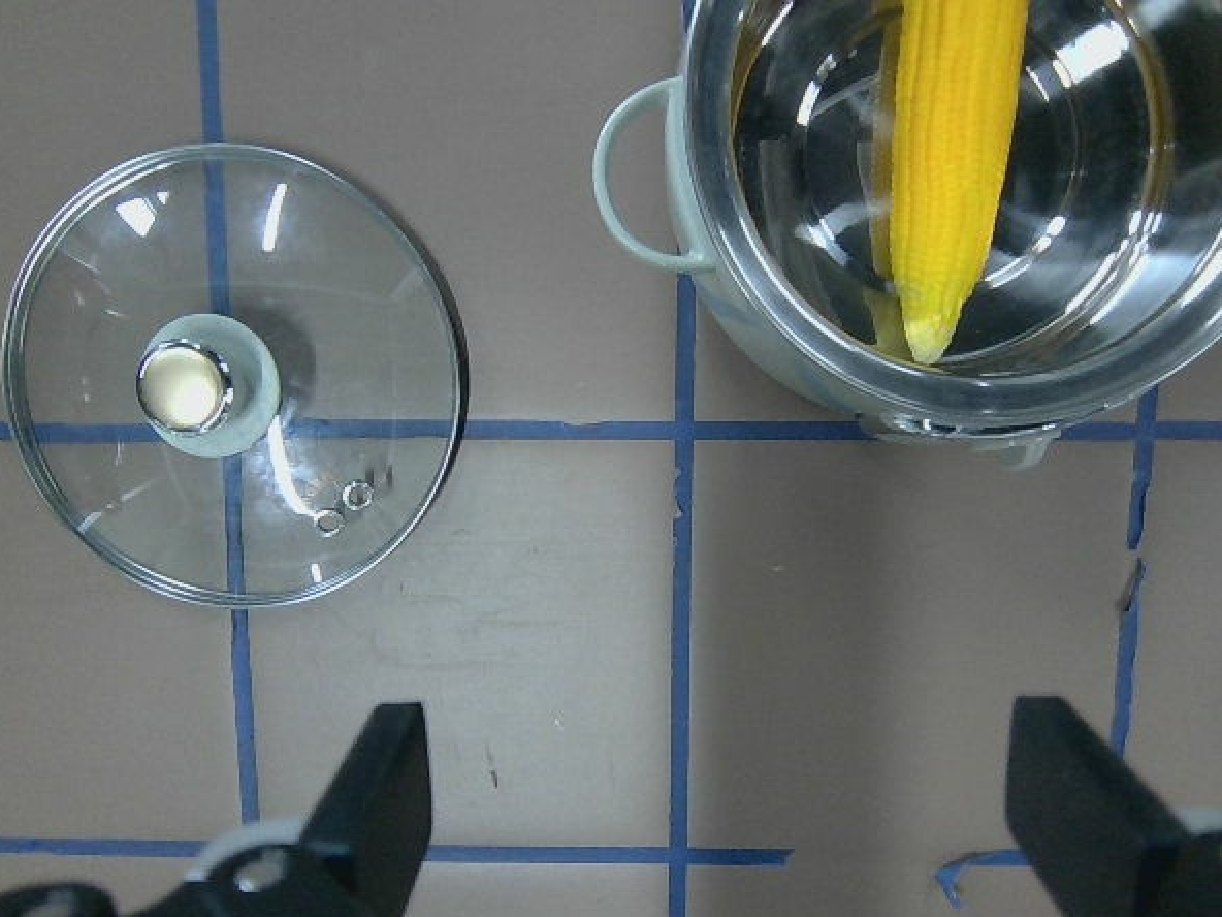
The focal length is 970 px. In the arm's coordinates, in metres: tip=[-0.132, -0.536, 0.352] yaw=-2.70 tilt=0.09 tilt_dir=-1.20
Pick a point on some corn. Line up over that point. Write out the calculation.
Corn: at (952, 166)
Going straight down, the gripper lands at: (681, 494)
Gap right in the image ≈ 0.110 m
Gap up in the image ≈ 0.142 m
Image right, in the arm's axes = (cos(yaw), sin(yaw)) = (cos(-2.70), sin(-2.70)) = (-0.904, -0.427)
Image up, in the arm's axes = (-sin(yaw), cos(yaw)) = (0.427, -0.904)
Move = gap right · image right + gap up · image up = 0.110 · (-0.904, -0.427) + 0.142 · (0.427, -0.904) = (-0.039, -0.175) m
Goal = tip + move = (-0.132, -0.536) + (-0.039, -0.175) = (-0.171, -0.711) m
Length of the move = √((-0.039)² + (-0.175)²) = 0.179 m
Lined up before moving (within 0.02 m)? 0.179 ≥ 0.02, so no
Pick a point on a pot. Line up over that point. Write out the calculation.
Pot: at (696, 199)
Going straight down, the gripper lands at: (681, 494)
Gap right in the image ≈ 0.004 m
Gap up in the image ≈ 0.121 m
Image right, in the arm's axes = (cos(yaw), sin(yaw)) = (cos(-2.70), sin(-2.70)) = (-0.904, -0.427)
Image up, in the arm's axes = (-sin(yaw), cos(yaw)) = (0.427, -0.904)
Move = gap right · image right + gap up · image up = 0.004 · (-0.904, -0.427) + 0.121 · (0.427, -0.904) = (0.048, -0.111) m
Goal = tip + move = (-0.132, -0.536) + (0.048, -0.111) = (-0.084, -0.647) m
Length of the move = √(0.048² + (-0.111)²) = 0.121 m
Lined up before moving (within 0.02 m)? 0.121 ≥ 0.02, so no
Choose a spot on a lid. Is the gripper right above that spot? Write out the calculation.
Lid: at (236, 374)
Going straight down, the gripper lands at: (681, 494)
Gap right in the image ≈ -0.207 m
Gap up in the image ≈ 0.063 m
Image right, in the arm's axes = (cos(yaw), sin(yaw)) = (cos(-2.70), sin(-2.70)) = (-0.904, -0.427)
Image up, in the arm's axes = (-sin(yaw), cos(yaw)) = (0.427, -0.904)
Move = gap right · image right + gap up · image up = -0.207 · (-0.904, -0.427) + 0.063 · (0.427, -0.904) = (0.214, 0.031) m
Goal = tip + move = (-0.132, -0.536) + (0.214, 0.031) = (0.082, -0.505) m
Length of the move = √(0.214² + 0.031²) = 0.216 m
Lined up (within 0.02 m)? 0.216 ≥ 0.02, so no
